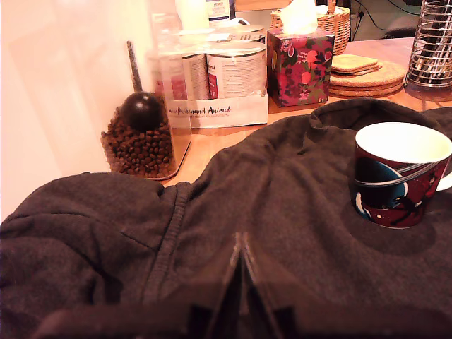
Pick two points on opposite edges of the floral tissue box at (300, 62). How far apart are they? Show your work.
Physical size ≈ 13.3 cm
Opposite edges: (300, 34), (300, 105)
Size in pixels = 105 - 34 = 71 px
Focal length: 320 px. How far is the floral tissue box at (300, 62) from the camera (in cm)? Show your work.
Depth = focal length × physical size / size in pixels = 320 × 13.3 / 71 = 59.9 cm
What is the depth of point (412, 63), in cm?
67.1
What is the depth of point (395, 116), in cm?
45.9
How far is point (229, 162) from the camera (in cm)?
40.0
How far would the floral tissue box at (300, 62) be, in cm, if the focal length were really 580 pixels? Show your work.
Depth = focal length × physical size / size in pixels = 580 × 13.3 / 71 = 108.6 cm
